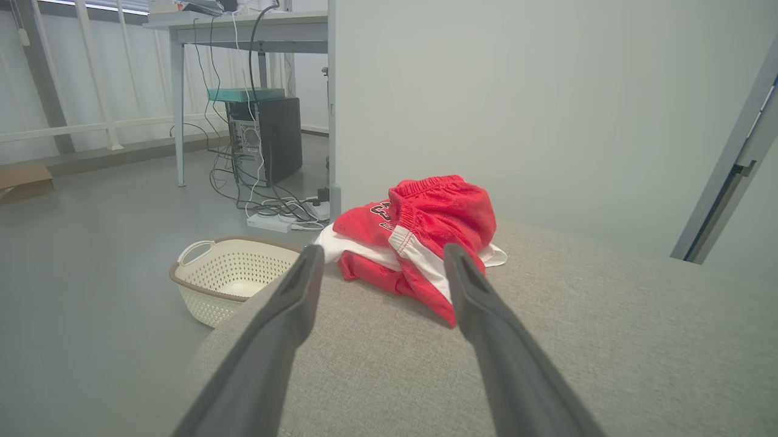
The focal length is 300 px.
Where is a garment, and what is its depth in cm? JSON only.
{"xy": [403, 231], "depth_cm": 26.6}
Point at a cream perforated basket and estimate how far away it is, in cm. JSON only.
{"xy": [241, 263], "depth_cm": 83.5}
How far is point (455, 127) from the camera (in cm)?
77.9
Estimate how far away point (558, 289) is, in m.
0.326
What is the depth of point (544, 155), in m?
0.714
